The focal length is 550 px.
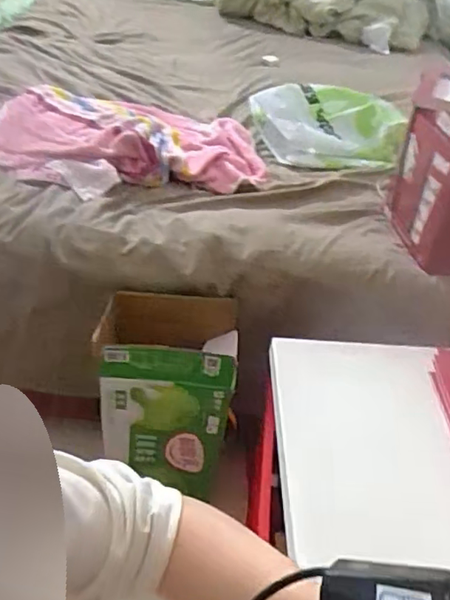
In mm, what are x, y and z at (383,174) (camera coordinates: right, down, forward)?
(311, -248, 1078)

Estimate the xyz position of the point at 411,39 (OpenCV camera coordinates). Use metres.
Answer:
(0.582, -0.813, 1.698)

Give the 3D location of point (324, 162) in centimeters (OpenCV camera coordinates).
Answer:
(19.6, -27.2, 108.3)

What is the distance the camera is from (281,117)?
109.5cm

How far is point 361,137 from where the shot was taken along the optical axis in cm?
111.7

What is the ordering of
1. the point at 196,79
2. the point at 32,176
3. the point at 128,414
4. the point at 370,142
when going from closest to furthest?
the point at 128,414 → the point at 32,176 → the point at 370,142 → the point at 196,79

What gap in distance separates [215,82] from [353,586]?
4.323ft

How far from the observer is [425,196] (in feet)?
2.701

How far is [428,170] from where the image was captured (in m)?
0.841

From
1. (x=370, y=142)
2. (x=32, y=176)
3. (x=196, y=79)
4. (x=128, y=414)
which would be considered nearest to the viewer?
(x=128, y=414)

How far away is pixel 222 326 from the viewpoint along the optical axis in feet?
2.702

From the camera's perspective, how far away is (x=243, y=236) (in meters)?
0.814

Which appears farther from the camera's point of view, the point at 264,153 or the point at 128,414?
the point at 264,153

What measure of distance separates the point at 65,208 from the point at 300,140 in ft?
1.655

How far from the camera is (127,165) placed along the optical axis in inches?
37.50

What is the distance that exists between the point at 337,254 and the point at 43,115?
2.071ft

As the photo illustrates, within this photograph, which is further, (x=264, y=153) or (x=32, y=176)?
(x=264, y=153)

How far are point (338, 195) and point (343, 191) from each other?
0.080 ft

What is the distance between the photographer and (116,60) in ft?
4.627

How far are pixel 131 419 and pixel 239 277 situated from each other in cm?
25.9

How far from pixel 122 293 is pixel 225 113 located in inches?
24.49

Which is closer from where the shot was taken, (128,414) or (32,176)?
(128,414)

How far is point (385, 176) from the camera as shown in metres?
1.076
